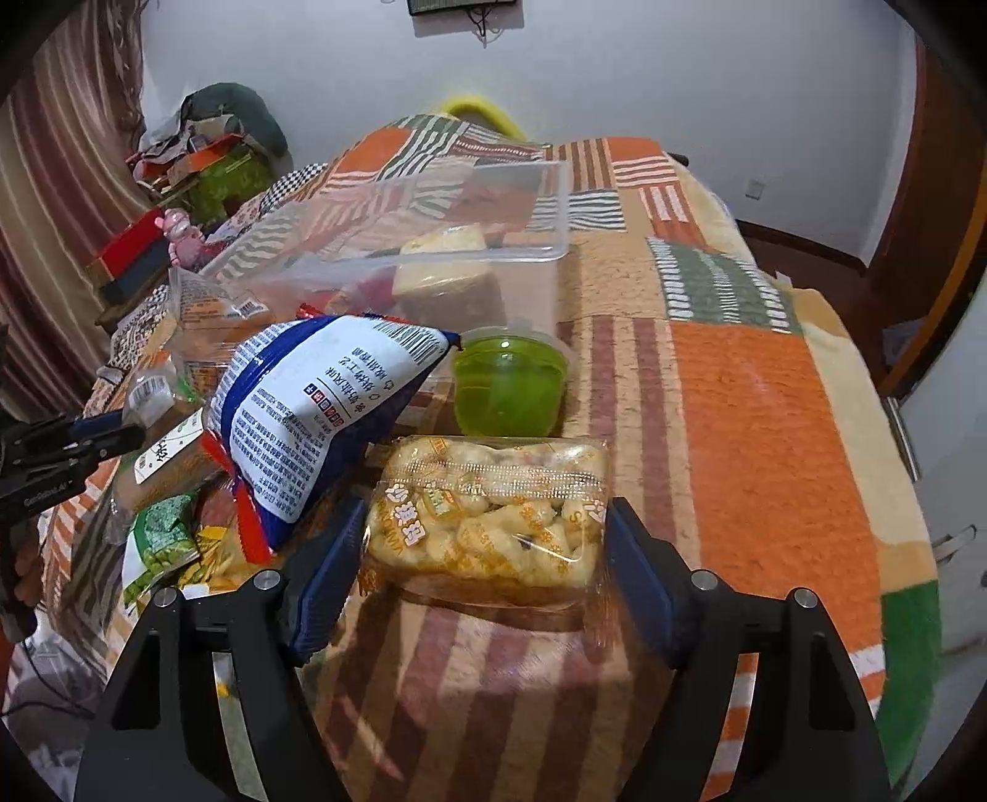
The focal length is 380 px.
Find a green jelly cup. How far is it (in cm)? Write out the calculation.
Pixel: (509, 383)
Edge pixels: (454, 381), (566, 383)
Size in pixels = √((566 − 454)² + (383 − 381)²) = 112 px
Physical size ≈ 4.7 cm
Depth = focal length × physical size ÷ size in pixels = 380 × 4.7 ÷ 112 = 15.9 cm
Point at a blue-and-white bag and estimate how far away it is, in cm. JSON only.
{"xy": [321, 408], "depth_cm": 11.1}
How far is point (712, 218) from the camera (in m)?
0.401
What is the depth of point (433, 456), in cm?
11.6
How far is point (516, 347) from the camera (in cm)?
15.1
